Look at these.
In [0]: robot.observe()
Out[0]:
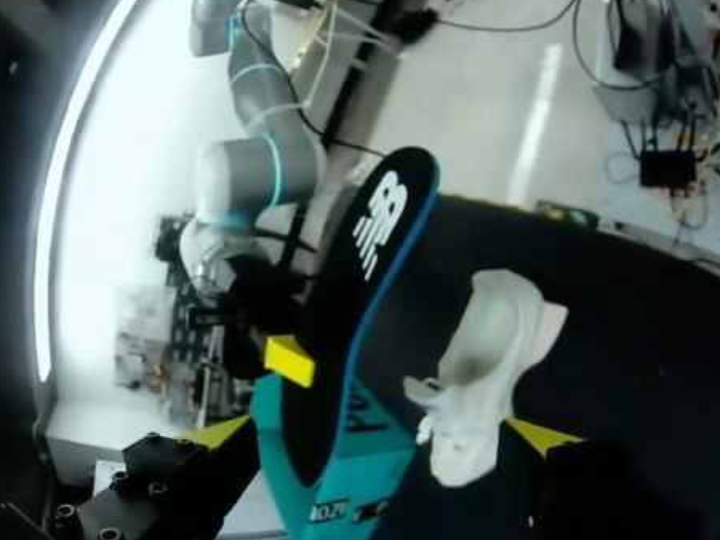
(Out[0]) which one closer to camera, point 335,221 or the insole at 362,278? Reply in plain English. Pretty sure it's the insole at 362,278.
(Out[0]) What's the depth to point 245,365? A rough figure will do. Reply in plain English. Maybe 31 cm.
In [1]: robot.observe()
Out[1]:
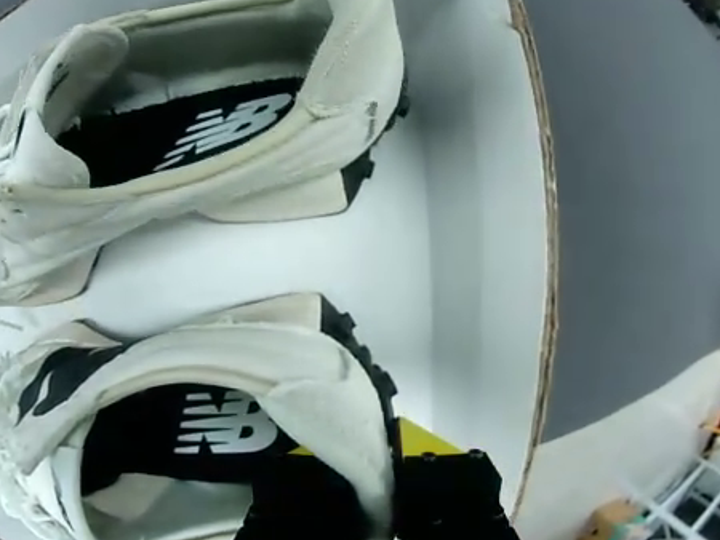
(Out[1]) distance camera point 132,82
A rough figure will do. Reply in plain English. I'd estimate 11 cm.
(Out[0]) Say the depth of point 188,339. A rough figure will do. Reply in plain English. Maybe 268 cm.
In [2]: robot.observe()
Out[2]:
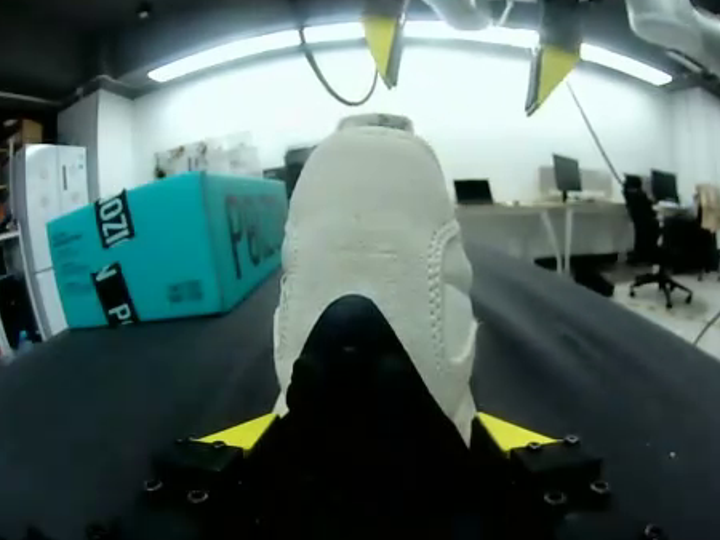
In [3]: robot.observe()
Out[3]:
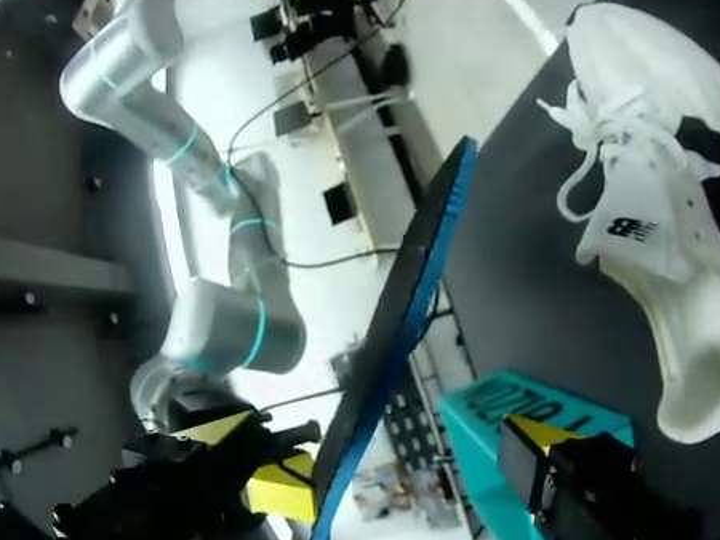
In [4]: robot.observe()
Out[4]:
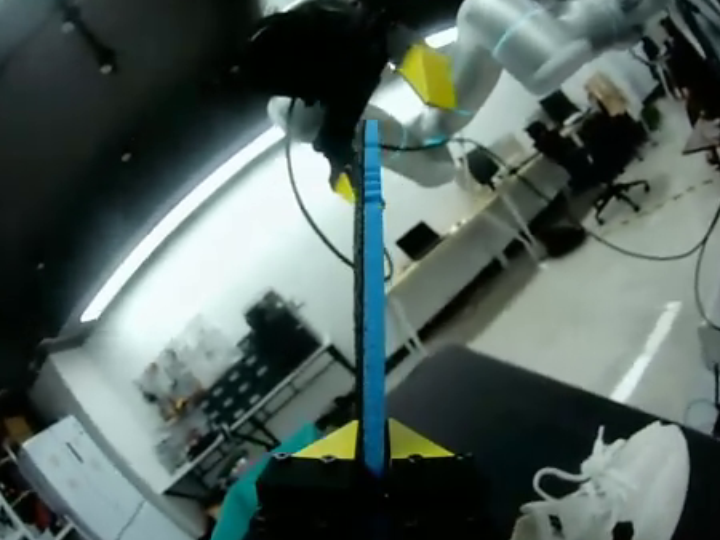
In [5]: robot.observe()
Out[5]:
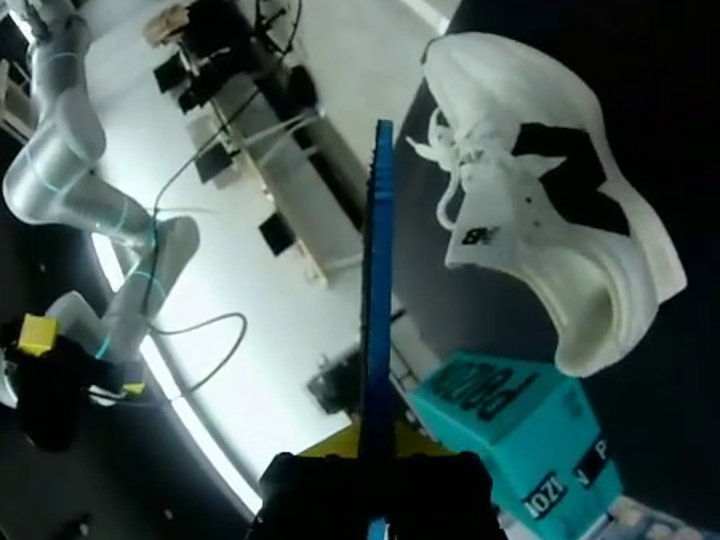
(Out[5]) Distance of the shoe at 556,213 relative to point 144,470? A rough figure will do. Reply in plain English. Roughly 364 cm.
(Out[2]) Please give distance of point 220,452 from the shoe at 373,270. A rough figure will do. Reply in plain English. Estimated: 6 cm.
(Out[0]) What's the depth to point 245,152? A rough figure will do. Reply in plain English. Around 39 cm.
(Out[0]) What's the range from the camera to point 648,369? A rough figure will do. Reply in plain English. It's about 24 cm away.
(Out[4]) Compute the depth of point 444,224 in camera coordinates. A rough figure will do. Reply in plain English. The camera is 332 cm from point 444,224.
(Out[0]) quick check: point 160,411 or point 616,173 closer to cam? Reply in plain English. Point 616,173, by the look of it.
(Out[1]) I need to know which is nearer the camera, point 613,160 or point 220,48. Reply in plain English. Point 220,48 is the nearer one.
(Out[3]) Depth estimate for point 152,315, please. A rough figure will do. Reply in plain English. 284 cm or so.
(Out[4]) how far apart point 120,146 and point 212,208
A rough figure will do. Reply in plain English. roughly 116 cm
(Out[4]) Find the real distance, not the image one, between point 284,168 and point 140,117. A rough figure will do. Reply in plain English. Straight line: 153 cm.
